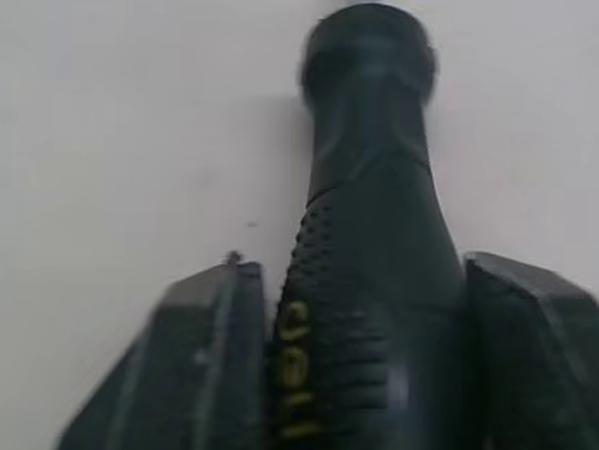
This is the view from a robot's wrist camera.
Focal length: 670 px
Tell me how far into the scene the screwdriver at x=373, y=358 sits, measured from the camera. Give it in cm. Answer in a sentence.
The distance from the camera to the screwdriver at x=373, y=358 is 7.5 centimeters.
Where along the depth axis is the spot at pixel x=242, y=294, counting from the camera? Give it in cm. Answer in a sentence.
Measured from the camera, the spot at pixel x=242, y=294 is 7.7 centimeters away.
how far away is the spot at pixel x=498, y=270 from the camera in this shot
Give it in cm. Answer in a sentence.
In camera coordinates, the spot at pixel x=498, y=270 has a depth of 8.1 centimeters.
